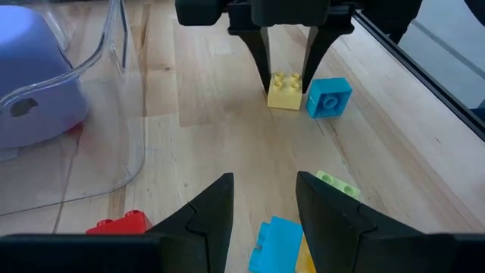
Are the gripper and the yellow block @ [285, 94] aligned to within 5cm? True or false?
true
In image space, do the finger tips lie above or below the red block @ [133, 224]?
above
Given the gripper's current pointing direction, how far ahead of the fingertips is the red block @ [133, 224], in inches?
0.7in
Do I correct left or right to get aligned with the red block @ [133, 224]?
left
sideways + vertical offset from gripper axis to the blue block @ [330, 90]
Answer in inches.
2.6in to the right and 0.8in up
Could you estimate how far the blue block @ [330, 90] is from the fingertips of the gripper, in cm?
14.2cm
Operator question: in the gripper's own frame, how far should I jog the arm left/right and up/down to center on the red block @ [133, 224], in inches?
2.9in to the left and 1.5in down
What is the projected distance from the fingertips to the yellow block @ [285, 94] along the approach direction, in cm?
14.0cm
